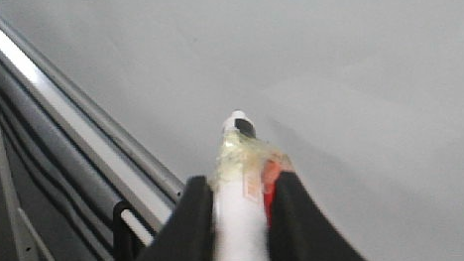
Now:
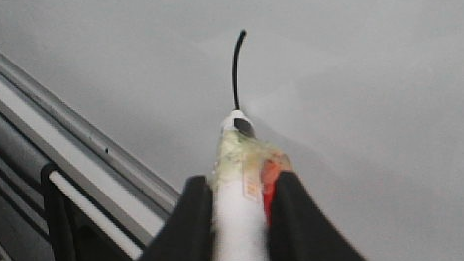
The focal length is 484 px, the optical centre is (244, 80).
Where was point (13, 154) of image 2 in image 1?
[89, 190]
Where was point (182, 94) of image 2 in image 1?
hidden
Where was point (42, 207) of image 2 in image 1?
[111, 244]
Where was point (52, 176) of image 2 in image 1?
[123, 214]
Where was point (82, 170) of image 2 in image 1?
[154, 211]
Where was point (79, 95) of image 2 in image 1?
[157, 139]
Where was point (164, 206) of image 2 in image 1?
hidden
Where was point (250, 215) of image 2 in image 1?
moved
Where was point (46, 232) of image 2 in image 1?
out of view
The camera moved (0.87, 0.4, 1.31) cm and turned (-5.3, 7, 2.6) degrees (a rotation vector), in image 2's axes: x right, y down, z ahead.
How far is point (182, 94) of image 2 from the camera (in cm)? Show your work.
In image 1: hidden, so can't triangulate
Depth ≈ 27.9 cm
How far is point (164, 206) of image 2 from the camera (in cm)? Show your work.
In image 1: hidden, so can't triangulate
Depth ≈ 32.7 cm
